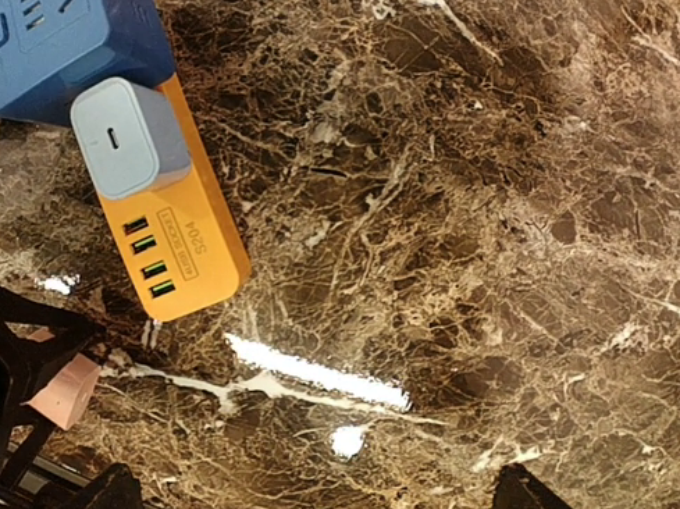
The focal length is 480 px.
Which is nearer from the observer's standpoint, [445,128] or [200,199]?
[200,199]

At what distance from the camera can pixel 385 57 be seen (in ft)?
0.719

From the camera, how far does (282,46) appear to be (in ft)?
0.714

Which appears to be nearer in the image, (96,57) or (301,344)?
(96,57)

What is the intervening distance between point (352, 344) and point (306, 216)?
69 mm

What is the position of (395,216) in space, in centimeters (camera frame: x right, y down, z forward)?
(2.7, -1.9, 23.2)

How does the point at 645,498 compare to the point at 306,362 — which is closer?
the point at 306,362

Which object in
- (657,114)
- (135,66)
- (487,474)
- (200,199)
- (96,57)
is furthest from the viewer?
(487,474)

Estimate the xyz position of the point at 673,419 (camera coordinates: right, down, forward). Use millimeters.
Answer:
(227, 111, 256)

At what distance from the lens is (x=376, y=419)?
0.250m

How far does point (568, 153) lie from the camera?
0.228 metres

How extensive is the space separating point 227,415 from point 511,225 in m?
0.182

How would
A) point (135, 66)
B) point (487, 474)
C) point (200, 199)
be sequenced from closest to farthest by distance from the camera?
point (135, 66)
point (200, 199)
point (487, 474)

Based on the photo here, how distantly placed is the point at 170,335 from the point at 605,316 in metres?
0.242

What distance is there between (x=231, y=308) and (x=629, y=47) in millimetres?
262

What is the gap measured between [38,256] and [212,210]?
0.122m

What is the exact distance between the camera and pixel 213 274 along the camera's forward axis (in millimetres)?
204

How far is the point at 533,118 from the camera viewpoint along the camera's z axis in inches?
8.85

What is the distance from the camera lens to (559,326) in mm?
243

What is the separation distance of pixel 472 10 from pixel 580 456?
26.8cm

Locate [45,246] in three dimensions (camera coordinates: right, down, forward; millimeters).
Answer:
(-165, -4, 232)

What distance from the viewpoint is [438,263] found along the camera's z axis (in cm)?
23.6

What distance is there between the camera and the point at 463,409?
0.250 m
